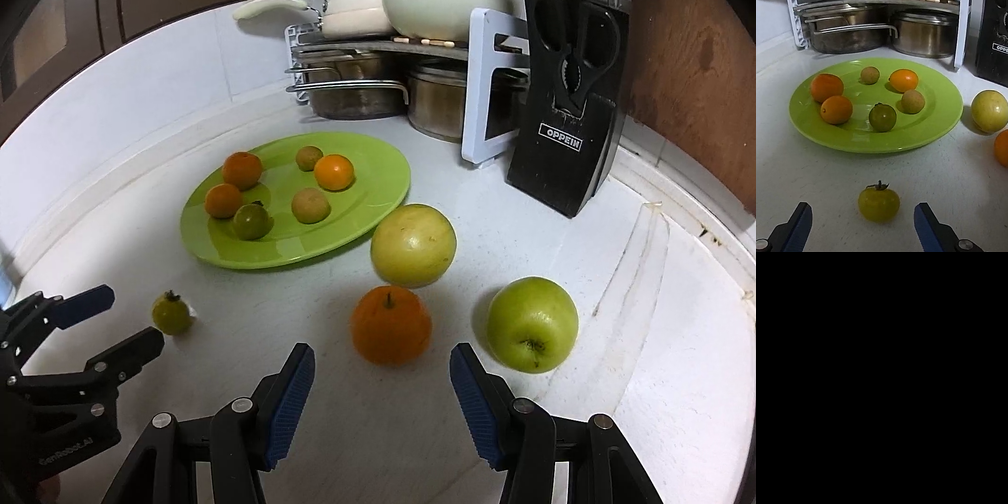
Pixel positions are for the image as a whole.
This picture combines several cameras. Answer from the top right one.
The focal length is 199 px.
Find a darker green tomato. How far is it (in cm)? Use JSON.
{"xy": [882, 118], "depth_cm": 19.3}
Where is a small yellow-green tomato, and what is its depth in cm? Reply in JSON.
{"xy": [878, 201], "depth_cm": 13.3}
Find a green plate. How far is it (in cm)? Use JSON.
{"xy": [946, 116], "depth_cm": 20.3}
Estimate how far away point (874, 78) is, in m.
0.27
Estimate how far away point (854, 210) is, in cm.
15.4
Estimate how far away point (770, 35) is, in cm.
38.7
